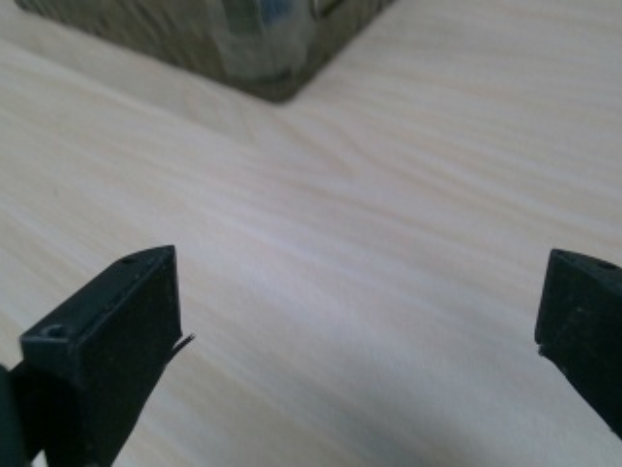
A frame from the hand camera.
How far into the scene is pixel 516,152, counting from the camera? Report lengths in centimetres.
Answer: 20.1 cm
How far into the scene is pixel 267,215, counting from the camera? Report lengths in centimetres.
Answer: 19.1 cm
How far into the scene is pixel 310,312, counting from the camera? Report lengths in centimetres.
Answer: 16.1 cm
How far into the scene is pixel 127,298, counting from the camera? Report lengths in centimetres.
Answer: 6.9 cm
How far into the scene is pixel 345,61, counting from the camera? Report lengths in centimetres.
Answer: 25.4 cm
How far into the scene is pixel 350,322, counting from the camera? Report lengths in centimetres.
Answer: 15.8 cm
